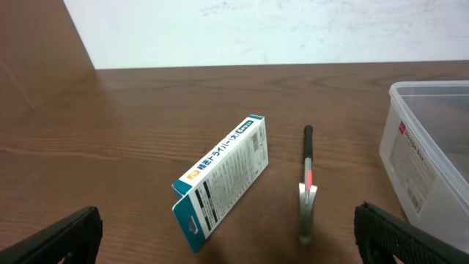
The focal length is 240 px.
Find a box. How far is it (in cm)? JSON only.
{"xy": [210, 187], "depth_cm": 23.0}
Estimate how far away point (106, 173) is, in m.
0.346
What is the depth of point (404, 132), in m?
0.241
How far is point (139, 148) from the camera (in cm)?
38.4
